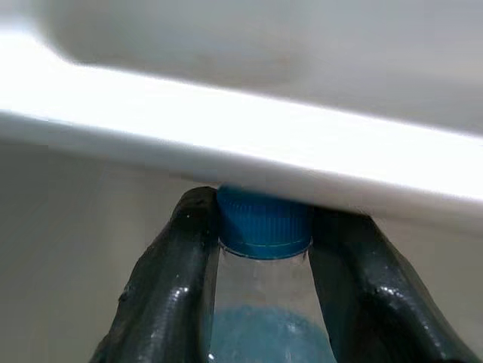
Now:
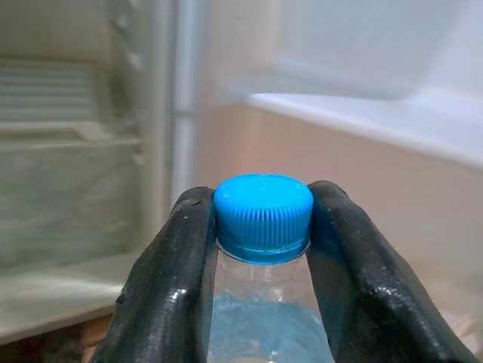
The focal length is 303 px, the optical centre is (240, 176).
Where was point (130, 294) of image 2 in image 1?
on the gripper
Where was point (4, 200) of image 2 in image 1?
out of view
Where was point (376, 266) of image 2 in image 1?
on the gripper
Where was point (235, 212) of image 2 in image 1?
moved
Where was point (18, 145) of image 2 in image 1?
out of view
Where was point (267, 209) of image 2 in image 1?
moved
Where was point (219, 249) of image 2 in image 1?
moved
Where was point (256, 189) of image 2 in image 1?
moved
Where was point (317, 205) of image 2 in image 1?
on the gripper
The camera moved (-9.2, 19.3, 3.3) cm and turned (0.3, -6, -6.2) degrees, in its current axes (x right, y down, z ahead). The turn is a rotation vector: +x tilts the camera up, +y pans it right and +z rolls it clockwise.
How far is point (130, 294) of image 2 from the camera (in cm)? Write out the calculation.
Match in image 1: it moves with the camera, so can't triangulate
Estimated depth: about 6.0 cm
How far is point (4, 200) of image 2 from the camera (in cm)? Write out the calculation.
Match in image 1: out of view, so can't triangulate
Estimated depth: about 39.1 cm
